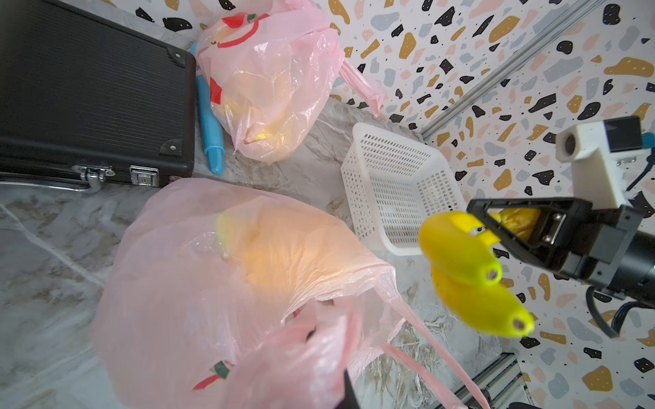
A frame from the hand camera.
Q1. Judge whether pixel (475, 59) lies more than 28 centimeters away from the camera. Return a boolean.
A1. true

Q2. Range to pixel (283, 127)? [centimetres] Number only.
A2. 36.4

Q3. How far does the camera sit from pixel (314, 74)? [centimetres] Number only.
A3. 35.4

Q4. Estimate the true distance between pixel (393, 144) and pixel (455, 173). [centimetres] Number only.
A4. 40.9

Q5. What depth does the camera see pixel (381, 162) at? [centimetres] Number only.
A5. 56.0

Q6. What depth does the camera see pixel (455, 173) at? [centimetres] Number only.
A6. 80.8

